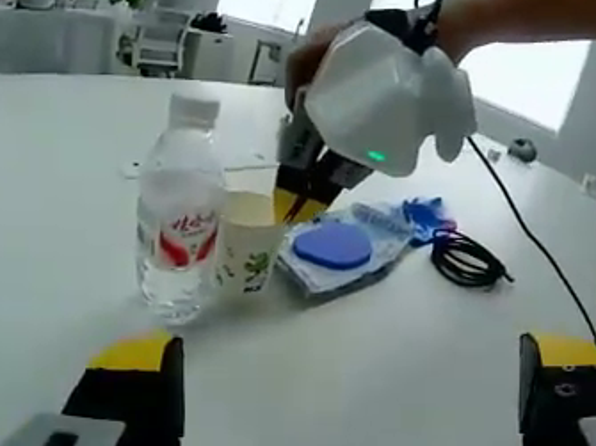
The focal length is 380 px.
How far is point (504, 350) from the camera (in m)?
0.341
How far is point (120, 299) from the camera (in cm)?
25.0
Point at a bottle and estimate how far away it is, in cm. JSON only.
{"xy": [182, 175], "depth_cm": 21.4}
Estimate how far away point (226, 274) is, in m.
0.286
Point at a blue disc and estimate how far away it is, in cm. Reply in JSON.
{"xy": [331, 246], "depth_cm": 42.7}
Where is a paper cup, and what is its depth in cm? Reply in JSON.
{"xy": [248, 242], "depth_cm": 27.6}
